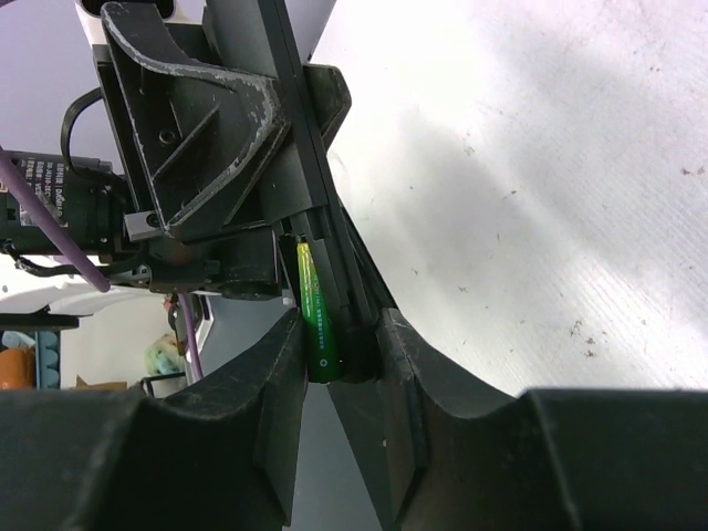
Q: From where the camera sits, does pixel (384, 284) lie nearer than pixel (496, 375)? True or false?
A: false
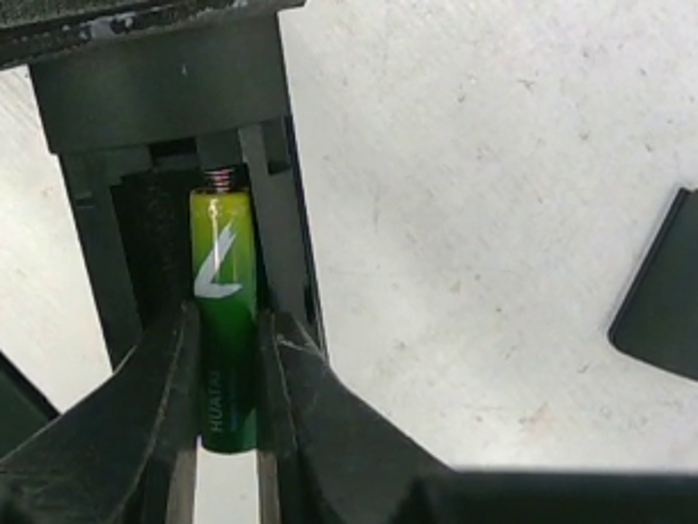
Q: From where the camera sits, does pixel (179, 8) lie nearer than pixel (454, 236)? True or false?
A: true
